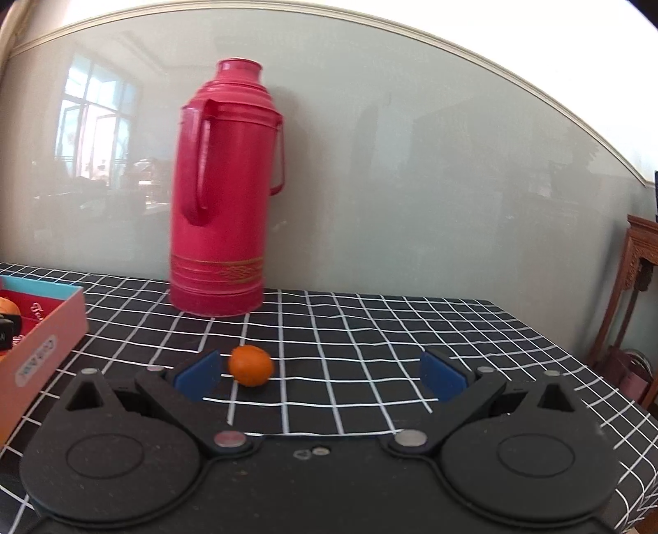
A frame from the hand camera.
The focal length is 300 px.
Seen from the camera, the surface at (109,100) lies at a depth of 39 centimetres.
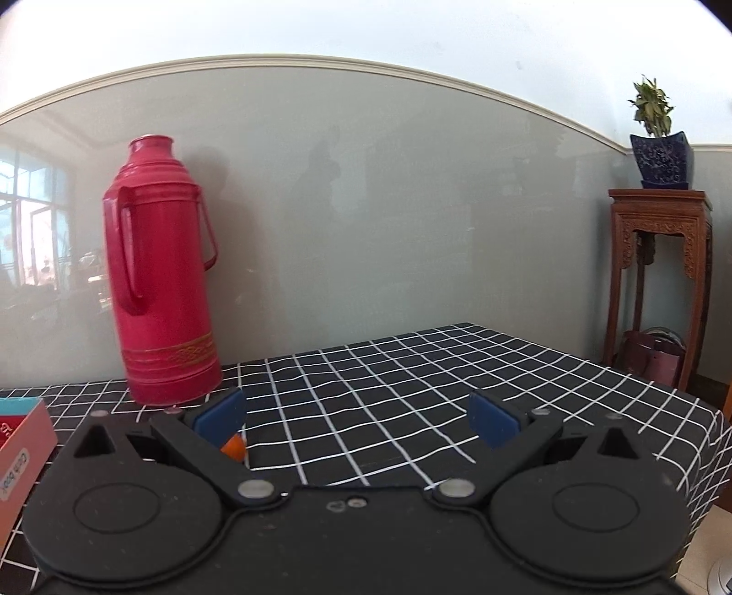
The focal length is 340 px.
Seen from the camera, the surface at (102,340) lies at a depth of 45 centimetres.
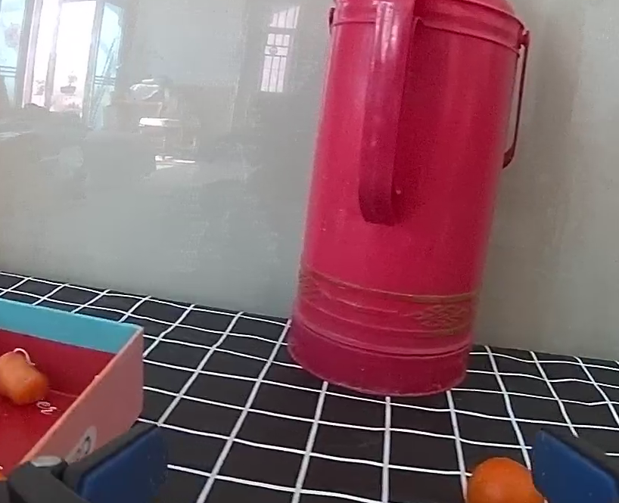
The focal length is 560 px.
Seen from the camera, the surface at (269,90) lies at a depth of 50 centimetres.
